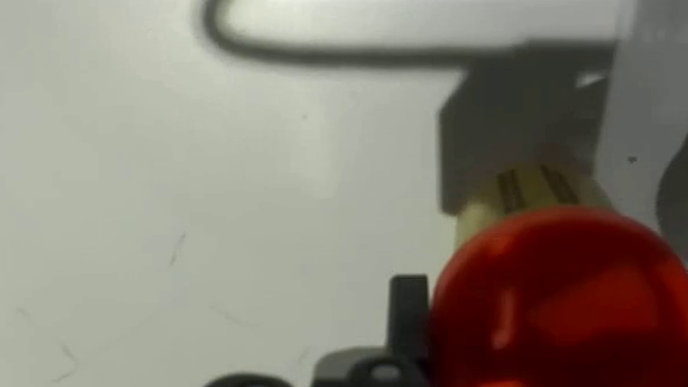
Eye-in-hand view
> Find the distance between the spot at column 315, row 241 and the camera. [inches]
8.7 in
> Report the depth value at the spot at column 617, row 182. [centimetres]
20.2 cm
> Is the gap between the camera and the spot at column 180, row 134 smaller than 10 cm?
no
